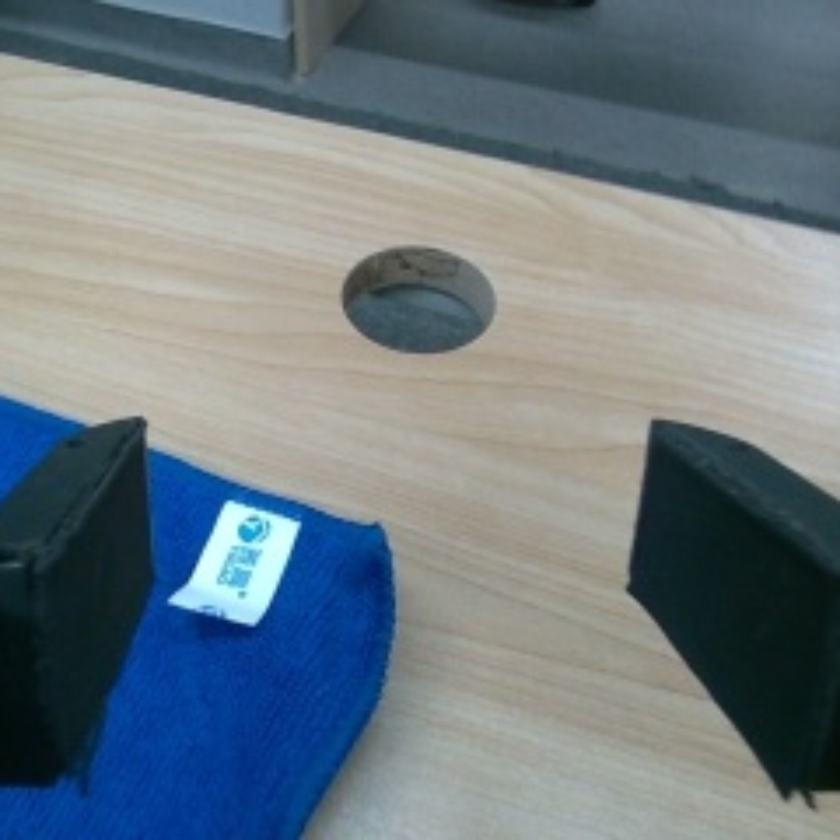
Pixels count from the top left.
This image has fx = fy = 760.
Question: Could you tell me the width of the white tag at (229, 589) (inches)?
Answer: 0.8 in

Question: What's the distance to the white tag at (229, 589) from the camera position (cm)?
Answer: 18.3 cm

